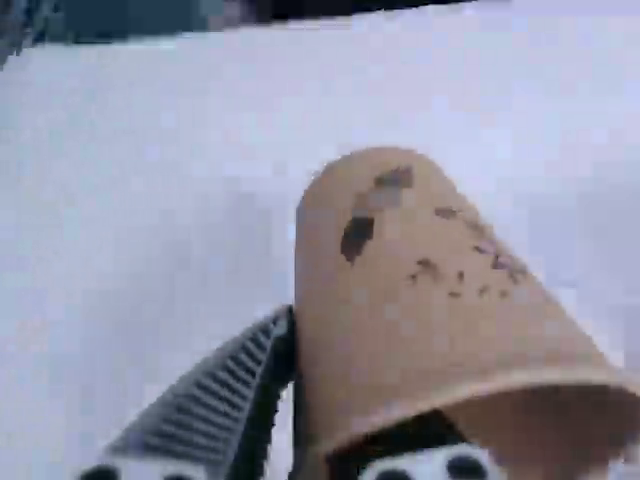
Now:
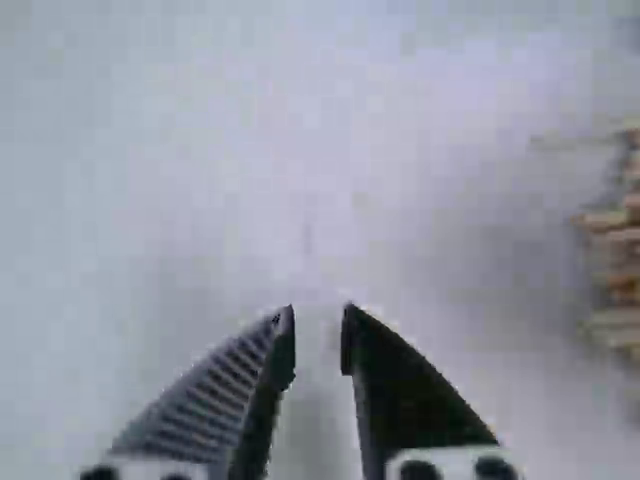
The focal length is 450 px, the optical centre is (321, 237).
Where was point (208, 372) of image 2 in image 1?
on the gripper
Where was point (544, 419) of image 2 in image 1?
out of view
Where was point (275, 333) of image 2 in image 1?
on the gripper
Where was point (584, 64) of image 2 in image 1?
out of view
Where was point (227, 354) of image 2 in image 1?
on the gripper
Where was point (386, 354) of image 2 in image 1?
on the gripper
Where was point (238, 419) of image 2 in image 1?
on the gripper
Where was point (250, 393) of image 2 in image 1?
on the gripper
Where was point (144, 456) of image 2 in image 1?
on the gripper
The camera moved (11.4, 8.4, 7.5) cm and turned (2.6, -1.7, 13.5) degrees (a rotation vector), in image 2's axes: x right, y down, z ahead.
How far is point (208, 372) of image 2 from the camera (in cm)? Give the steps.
In image 1: it moves with the camera, so can't triangulate
Depth by eye ≈ 10.4 cm
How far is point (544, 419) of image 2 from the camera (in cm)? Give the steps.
In image 1: out of view, so can't triangulate
Depth by eye ≈ 12.7 cm
